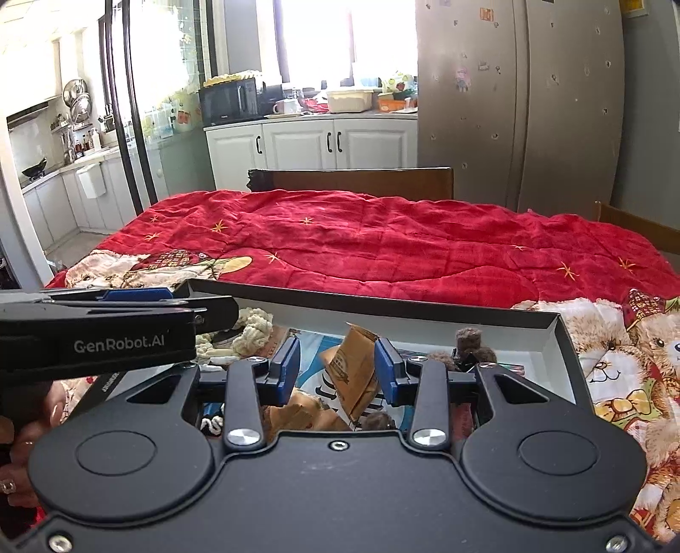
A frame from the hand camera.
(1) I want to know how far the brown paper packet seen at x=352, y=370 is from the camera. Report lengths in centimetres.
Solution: ~17.8 centimetres
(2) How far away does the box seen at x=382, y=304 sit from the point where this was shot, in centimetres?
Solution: ~23.3 centimetres
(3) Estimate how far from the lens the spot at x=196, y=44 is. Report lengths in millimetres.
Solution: ~1668 millimetres
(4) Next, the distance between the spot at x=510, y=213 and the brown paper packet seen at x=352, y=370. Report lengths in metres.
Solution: ~0.378 metres
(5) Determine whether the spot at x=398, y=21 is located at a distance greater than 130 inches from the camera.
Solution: no
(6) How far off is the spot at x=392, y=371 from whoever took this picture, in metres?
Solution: ~0.101 metres
